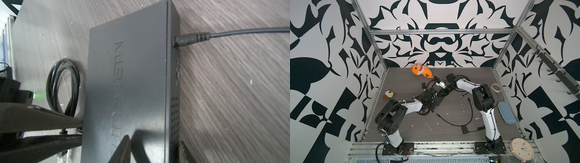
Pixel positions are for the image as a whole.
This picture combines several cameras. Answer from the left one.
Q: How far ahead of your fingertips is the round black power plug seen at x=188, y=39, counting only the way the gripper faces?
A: around 32 millimeters
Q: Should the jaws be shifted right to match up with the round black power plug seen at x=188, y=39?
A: yes
